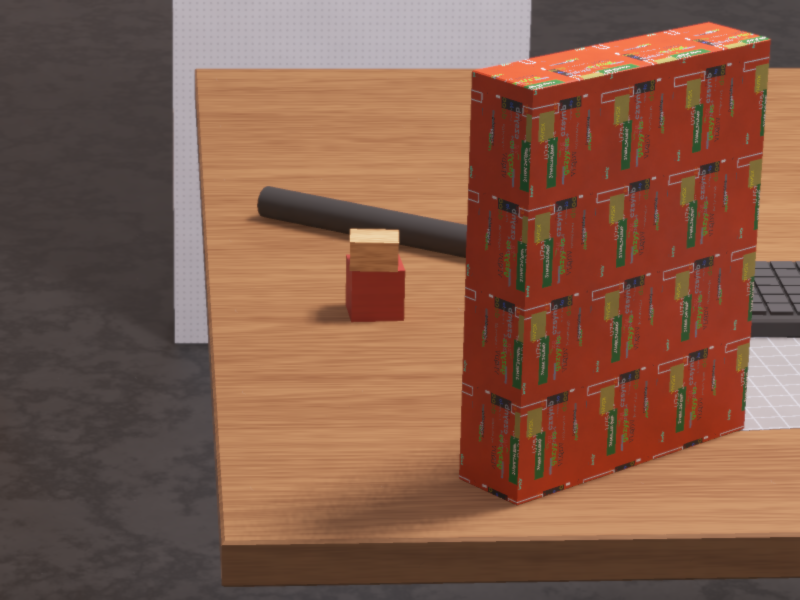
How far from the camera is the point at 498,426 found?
166.7 cm

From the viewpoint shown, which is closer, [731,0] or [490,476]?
[490,476]

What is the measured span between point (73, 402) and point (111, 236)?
0.684 meters

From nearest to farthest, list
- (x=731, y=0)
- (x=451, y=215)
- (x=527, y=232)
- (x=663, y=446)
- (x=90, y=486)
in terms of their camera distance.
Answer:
1. (x=527, y=232)
2. (x=663, y=446)
3. (x=451, y=215)
4. (x=90, y=486)
5. (x=731, y=0)

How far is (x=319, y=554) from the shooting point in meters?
1.620

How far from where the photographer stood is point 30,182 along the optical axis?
446.9 cm

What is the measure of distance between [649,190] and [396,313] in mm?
344

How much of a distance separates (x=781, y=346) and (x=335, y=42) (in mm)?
1788

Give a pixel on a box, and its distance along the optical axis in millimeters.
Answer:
(609,256), 1664 millimeters

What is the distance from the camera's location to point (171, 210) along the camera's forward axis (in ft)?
14.258

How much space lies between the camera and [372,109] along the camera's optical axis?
2.500 m

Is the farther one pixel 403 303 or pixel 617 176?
pixel 403 303

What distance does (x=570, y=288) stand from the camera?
5.409 feet

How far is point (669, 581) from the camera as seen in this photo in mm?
3103

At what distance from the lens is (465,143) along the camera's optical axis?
2404 millimetres

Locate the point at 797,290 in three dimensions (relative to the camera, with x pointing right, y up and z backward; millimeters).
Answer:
(285, 7, -2003)

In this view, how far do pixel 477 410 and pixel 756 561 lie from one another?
0.618 feet

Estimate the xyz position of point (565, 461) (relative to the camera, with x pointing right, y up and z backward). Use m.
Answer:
(0.100, -0.098, -1.687)
